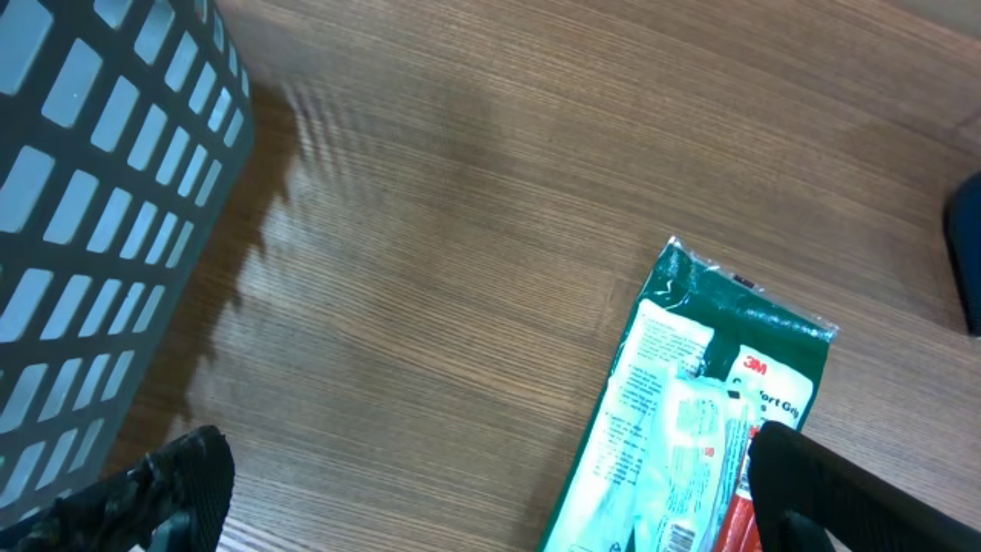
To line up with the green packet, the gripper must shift right.
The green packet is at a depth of 32.2 cm.
